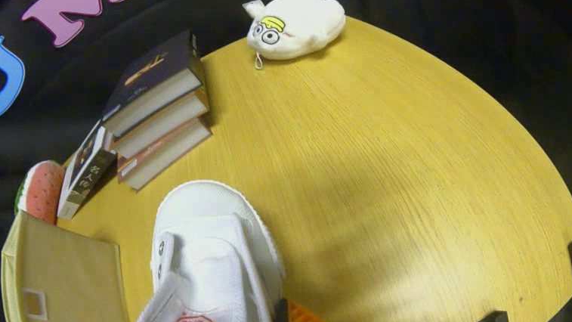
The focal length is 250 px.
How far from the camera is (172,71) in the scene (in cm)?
29.0

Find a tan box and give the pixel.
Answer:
[65,302]

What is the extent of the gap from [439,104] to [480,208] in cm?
15.7

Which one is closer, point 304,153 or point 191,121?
point 304,153

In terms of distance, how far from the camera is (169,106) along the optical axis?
1.020 ft

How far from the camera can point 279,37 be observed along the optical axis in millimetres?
368

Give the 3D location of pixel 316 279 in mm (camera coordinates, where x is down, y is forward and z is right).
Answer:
(124, 204, 31)

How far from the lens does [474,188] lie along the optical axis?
0.659ft

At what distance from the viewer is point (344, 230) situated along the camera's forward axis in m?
0.225

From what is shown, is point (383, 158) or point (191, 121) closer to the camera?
point (383, 158)

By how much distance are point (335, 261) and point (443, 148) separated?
0.182 meters

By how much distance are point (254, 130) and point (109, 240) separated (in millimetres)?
325

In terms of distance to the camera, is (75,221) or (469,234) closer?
(469,234)

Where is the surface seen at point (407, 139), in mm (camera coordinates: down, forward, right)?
(-33, 256, 136)

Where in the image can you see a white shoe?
(208,276)

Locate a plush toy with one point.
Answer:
[295, 26]

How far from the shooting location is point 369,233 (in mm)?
215

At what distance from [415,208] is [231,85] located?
376 mm

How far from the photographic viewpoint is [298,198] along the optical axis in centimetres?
26.0

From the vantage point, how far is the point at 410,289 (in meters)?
0.170
